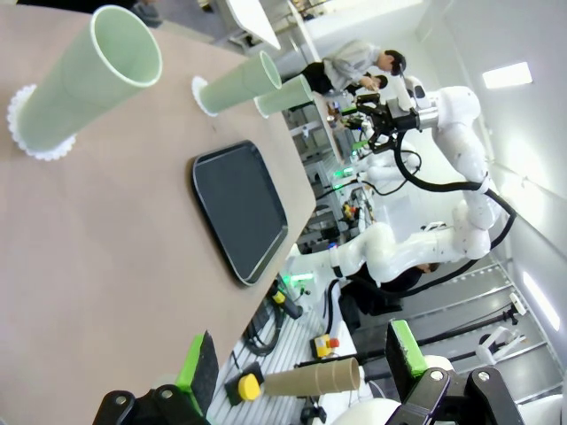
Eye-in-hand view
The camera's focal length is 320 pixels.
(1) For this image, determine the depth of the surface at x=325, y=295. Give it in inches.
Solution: The depth is 51.5in.
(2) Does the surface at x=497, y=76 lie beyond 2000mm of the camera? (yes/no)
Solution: yes
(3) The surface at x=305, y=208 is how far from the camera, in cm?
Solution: Approximately 108.0cm.
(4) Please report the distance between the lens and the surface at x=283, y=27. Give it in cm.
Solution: About 364.2cm.
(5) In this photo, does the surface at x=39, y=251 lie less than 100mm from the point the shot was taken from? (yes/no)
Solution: no
